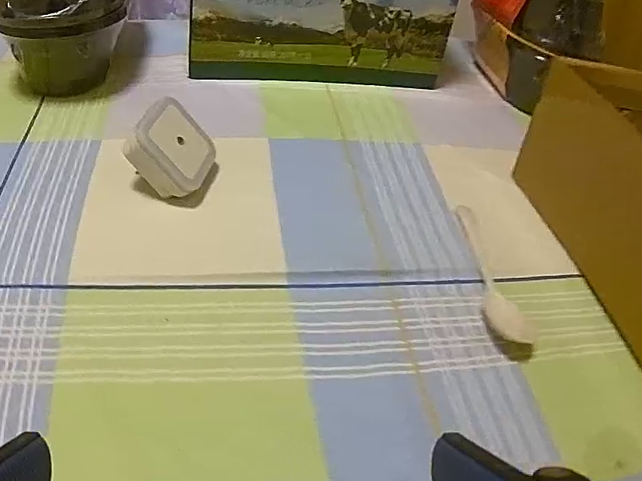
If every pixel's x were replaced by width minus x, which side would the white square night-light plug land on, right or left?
right
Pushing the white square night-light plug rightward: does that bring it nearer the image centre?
yes
